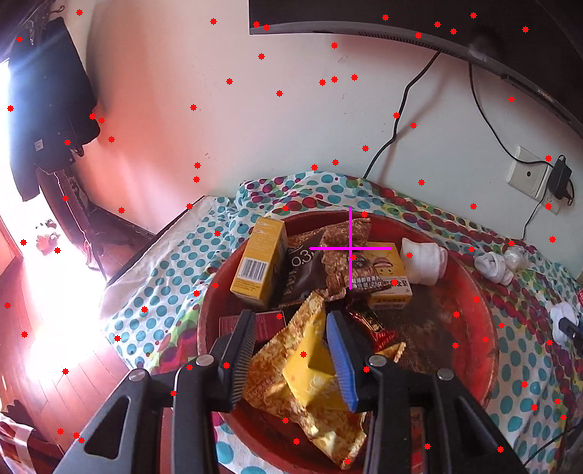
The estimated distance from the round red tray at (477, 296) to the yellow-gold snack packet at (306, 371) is 0.237 m.
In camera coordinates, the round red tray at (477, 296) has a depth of 0.215 m.
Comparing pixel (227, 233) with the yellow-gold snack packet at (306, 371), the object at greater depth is pixel (227, 233).
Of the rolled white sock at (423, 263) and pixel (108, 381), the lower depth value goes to the rolled white sock at (423, 263).
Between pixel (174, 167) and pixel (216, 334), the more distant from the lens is pixel (174, 167).
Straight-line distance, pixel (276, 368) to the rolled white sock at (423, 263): 0.205 m.
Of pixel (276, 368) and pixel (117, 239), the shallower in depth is pixel (276, 368).
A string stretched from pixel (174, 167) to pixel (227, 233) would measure 0.369 m.
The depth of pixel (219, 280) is 0.230 m.
